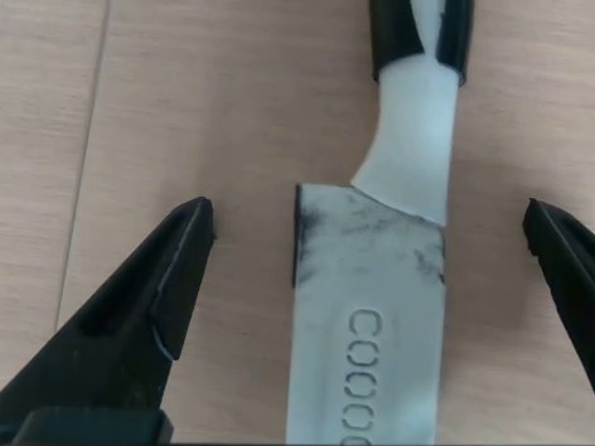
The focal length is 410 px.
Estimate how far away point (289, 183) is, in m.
0.145
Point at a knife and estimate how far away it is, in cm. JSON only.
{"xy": [369, 234], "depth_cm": 12.7}
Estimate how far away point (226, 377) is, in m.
0.139
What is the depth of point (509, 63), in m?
0.150
